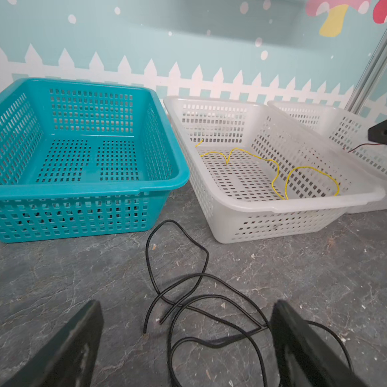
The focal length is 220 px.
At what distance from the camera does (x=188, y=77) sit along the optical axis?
21.91 inches

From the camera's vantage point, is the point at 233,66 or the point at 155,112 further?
the point at 233,66

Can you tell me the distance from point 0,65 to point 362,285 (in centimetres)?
72.4

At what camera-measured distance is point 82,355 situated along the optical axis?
0.083 metres

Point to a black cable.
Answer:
(150, 250)

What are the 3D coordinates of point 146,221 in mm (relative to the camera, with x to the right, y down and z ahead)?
(-63, 34, 298)

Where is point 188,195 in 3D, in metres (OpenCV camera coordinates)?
(-0.009, 0.003, 0.402)

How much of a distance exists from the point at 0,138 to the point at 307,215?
1.452ft

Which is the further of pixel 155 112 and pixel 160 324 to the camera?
pixel 155 112

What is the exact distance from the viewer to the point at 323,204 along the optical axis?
10.40 inches

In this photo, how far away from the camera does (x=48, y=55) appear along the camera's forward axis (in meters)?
0.440

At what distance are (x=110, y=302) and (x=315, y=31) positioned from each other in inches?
29.56

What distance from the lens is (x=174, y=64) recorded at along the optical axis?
0.529 m

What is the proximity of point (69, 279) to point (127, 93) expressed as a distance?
37.7 centimetres

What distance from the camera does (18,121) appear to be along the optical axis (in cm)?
36.1

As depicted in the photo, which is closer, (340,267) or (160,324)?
(160,324)

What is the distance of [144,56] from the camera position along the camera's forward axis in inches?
19.61

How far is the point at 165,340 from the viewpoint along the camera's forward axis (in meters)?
0.226
